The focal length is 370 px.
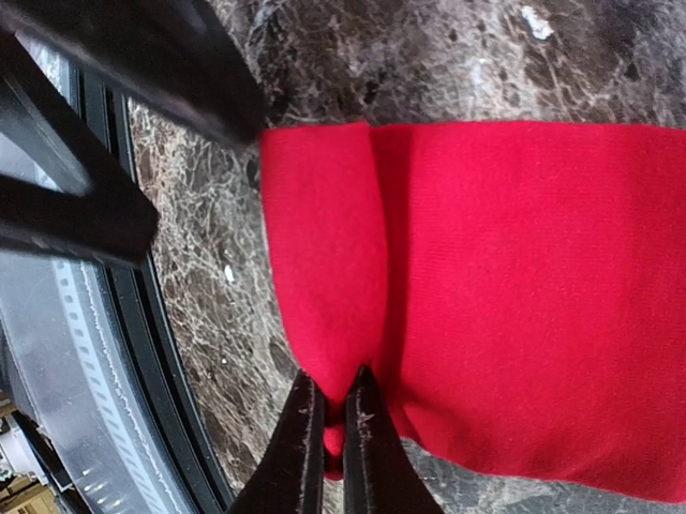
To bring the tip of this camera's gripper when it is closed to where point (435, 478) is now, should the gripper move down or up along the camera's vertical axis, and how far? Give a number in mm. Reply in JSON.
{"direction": "down", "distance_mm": 34}

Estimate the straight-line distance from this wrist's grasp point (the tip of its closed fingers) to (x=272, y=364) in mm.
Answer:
36

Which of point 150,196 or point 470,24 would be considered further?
point 150,196

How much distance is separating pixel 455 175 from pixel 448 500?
0.303 feet

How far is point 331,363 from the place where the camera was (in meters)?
0.073

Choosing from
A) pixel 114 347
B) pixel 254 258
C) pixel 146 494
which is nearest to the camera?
pixel 254 258

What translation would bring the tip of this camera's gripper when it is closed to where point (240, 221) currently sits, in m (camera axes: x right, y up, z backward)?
(-0.028, 0.041, -0.023)

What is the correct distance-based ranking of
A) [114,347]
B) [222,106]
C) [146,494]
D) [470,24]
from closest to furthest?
[222,106] → [470,24] → [114,347] → [146,494]

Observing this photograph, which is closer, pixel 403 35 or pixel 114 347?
pixel 403 35

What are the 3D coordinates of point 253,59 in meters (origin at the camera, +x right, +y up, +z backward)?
(-0.022, 0.055, -0.089)

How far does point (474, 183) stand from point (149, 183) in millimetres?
112

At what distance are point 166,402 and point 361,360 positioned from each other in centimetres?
12.3

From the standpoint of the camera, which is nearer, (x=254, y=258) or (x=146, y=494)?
(x=254, y=258)

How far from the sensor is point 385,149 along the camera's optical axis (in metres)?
0.074

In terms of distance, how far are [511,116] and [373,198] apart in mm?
33

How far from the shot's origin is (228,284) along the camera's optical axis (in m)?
0.112

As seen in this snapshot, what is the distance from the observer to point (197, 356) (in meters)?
0.130

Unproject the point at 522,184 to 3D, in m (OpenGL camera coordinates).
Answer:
(0.035, 0.014, -0.061)

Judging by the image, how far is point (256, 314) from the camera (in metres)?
0.109

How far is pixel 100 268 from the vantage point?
0.158 m

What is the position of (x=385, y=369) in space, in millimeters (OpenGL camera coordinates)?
(13, -27, -84)

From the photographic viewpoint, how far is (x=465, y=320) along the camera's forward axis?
0.072m

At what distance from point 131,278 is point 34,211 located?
0.360 ft

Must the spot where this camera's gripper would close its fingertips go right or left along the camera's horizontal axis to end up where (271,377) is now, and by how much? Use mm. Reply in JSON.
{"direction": "left", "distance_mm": 20}

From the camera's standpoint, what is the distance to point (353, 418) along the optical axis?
0.209ft

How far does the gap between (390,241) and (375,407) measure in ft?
0.113

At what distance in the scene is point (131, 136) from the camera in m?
0.124
